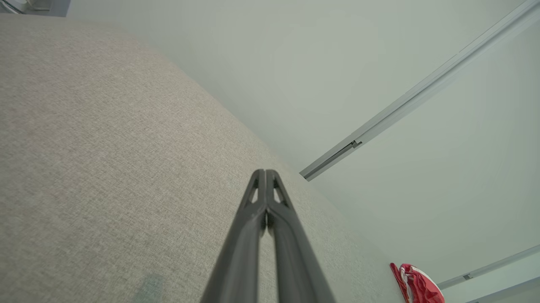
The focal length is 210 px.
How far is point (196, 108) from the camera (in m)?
0.33
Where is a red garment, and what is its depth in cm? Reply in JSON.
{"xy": [420, 291], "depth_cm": 43.9}
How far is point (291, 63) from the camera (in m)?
0.59
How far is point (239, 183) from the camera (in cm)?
27.7
